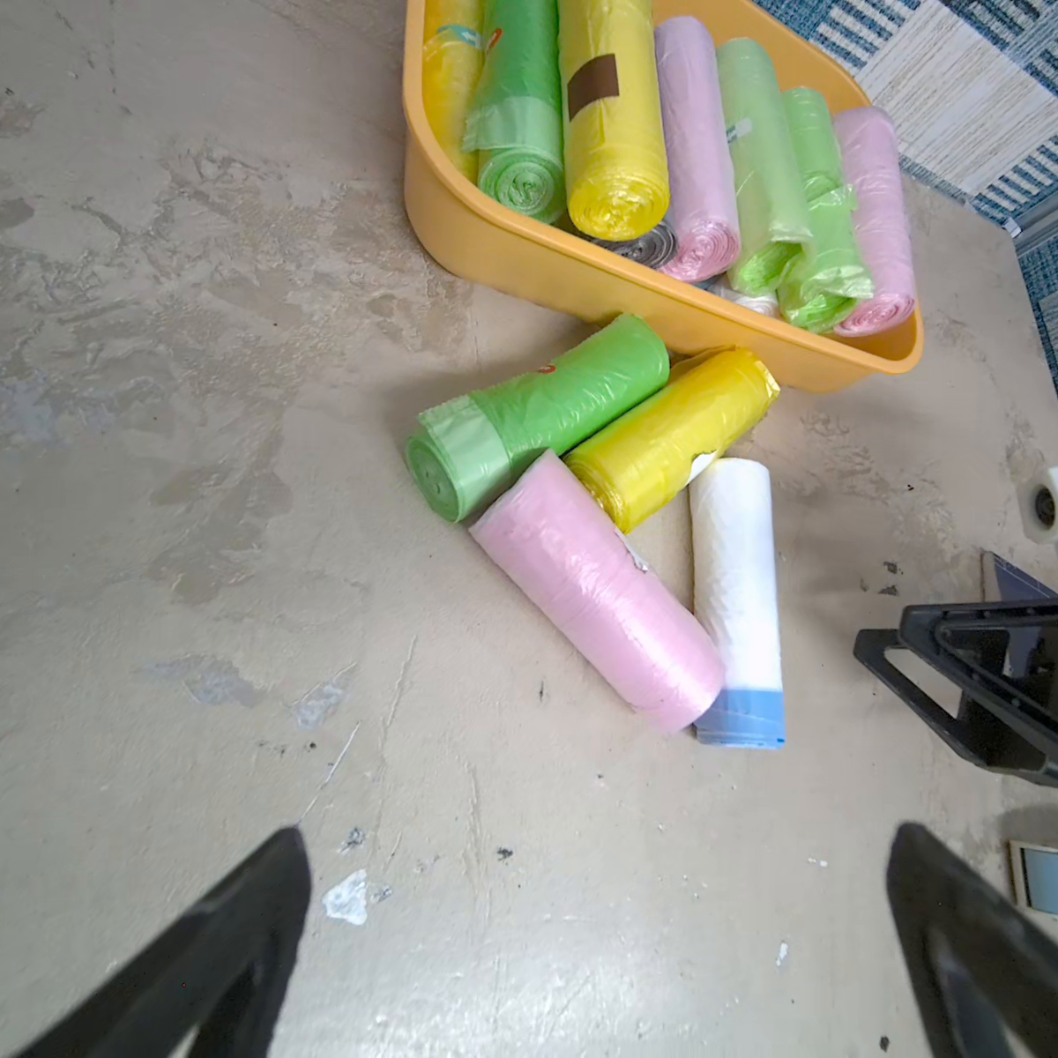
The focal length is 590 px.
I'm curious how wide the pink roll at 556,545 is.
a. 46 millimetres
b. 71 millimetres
a.
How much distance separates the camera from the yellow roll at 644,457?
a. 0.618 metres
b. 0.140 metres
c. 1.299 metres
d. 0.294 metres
d.
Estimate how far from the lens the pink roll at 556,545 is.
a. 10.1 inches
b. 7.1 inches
a.
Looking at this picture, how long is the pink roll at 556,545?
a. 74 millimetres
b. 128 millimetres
b.
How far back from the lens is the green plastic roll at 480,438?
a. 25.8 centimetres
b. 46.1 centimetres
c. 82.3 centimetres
a.
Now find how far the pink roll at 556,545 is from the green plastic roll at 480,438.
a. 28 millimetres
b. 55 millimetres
b.
